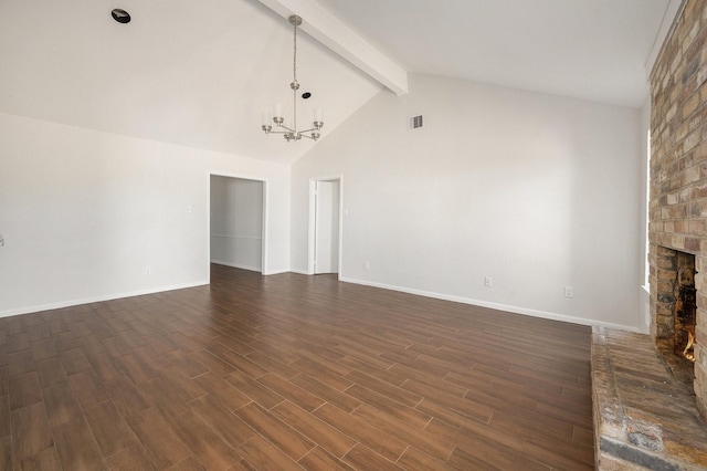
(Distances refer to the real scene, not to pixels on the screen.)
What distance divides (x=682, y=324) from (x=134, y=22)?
524cm

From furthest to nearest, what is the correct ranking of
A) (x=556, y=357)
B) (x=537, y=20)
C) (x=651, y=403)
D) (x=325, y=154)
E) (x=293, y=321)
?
(x=325, y=154), (x=293, y=321), (x=556, y=357), (x=537, y=20), (x=651, y=403)

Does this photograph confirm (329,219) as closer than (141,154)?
No

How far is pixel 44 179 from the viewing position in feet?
12.4

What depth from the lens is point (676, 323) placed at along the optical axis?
1942 millimetres

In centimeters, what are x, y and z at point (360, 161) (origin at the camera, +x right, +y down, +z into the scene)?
(13, -138, 556)

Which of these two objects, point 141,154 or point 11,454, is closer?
point 11,454

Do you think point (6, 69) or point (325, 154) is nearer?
point (6, 69)

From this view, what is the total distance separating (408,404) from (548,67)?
3.33 metres

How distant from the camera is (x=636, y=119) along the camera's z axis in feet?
10.4

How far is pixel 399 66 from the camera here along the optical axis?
4.60 meters

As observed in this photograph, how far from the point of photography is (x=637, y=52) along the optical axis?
7.33ft

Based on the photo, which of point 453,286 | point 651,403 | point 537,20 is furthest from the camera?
point 453,286

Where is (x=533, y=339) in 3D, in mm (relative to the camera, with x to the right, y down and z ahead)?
(1864, 1084, 3082)

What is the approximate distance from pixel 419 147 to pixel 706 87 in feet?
12.0

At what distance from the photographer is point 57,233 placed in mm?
3904

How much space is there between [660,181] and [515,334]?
6.31ft

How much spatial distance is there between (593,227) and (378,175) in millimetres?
3163

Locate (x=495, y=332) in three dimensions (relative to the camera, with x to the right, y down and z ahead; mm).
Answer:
(1570, 1069, 3283)

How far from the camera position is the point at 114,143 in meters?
4.33

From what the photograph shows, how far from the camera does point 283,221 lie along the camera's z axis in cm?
662

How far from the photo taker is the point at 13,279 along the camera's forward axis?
362 cm

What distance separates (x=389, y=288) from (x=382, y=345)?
2347mm
